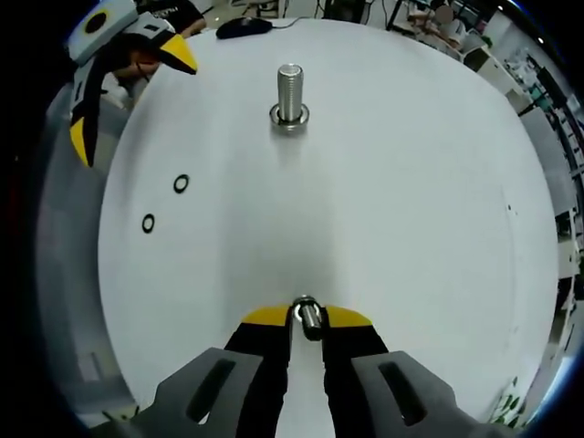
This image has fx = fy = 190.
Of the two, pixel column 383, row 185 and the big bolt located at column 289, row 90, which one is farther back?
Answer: pixel column 383, row 185
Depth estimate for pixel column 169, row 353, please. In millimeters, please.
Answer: approximately 119 mm
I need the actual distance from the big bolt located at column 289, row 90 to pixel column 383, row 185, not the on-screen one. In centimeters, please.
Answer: approximately 11.2 cm
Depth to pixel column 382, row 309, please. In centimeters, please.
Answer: approximately 13.7 cm
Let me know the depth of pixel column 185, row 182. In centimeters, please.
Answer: approximately 15.4 cm
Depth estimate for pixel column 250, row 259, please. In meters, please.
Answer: approximately 0.142 m
